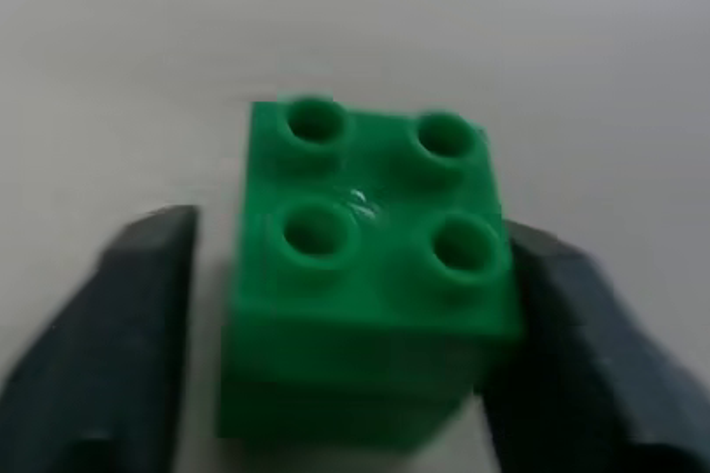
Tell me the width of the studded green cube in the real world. 3.2 cm.
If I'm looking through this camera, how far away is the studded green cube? 7.6 cm.
